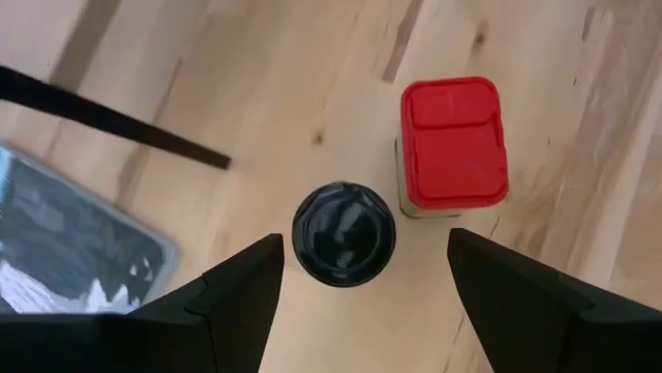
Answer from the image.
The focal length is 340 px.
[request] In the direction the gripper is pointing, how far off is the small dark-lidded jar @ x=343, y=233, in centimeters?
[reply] 2.7cm ahead.
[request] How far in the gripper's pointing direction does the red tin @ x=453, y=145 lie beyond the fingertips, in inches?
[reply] 2.5in more.
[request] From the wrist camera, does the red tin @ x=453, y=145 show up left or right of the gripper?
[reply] The answer is right.
